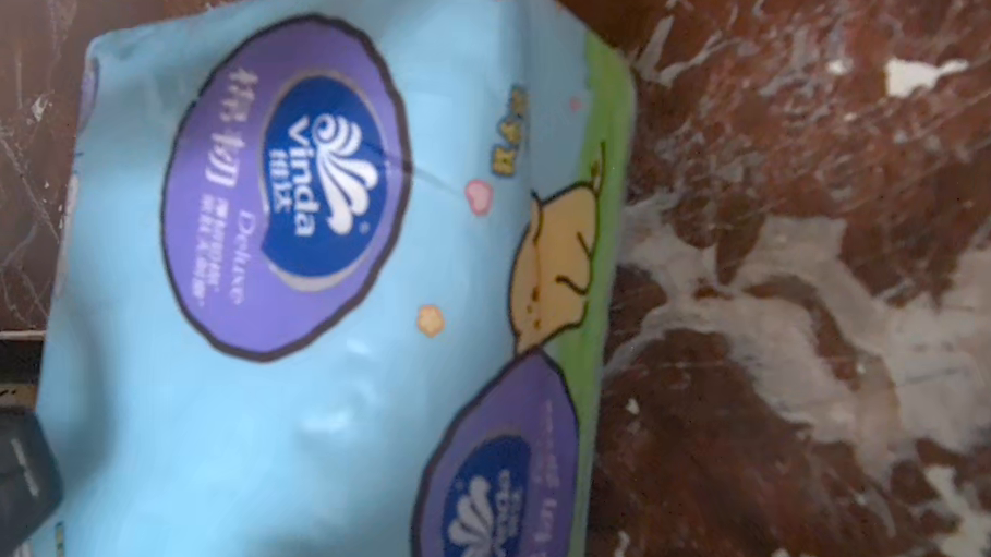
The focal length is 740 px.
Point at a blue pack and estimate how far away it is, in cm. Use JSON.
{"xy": [316, 394], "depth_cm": 9.6}
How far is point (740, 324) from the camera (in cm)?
11.8
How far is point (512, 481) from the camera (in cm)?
9.9
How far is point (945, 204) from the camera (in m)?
0.103
